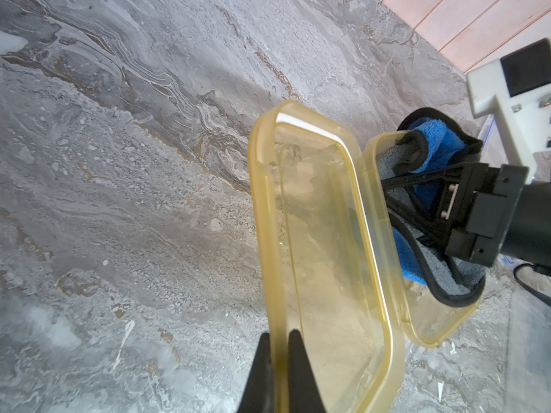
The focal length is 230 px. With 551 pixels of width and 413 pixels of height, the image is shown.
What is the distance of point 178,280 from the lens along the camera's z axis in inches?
6.92

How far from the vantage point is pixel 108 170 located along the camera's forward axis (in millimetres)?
173

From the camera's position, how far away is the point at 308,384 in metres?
0.07

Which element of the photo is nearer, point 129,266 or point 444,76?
point 129,266

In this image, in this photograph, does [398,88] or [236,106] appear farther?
[398,88]

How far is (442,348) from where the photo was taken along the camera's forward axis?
0.26 meters

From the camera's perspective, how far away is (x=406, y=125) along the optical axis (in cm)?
21.9

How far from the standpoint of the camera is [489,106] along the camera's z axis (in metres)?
0.16

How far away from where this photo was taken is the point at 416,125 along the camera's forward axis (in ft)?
0.68

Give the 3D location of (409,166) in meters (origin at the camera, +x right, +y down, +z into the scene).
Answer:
(0.116, -0.032, 0.195)

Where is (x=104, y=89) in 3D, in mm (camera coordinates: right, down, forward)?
(-128, -83, 182)

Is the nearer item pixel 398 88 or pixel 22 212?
pixel 22 212

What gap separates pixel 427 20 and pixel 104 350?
579 millimetres

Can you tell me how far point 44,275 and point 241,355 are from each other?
140 mm

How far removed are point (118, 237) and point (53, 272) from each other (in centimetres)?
3.8

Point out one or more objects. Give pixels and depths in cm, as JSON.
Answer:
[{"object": "blue-and-grey cloth", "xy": [433, 136], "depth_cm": 18.7}]

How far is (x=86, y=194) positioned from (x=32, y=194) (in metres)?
0.03

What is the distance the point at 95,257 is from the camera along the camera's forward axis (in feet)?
0.53
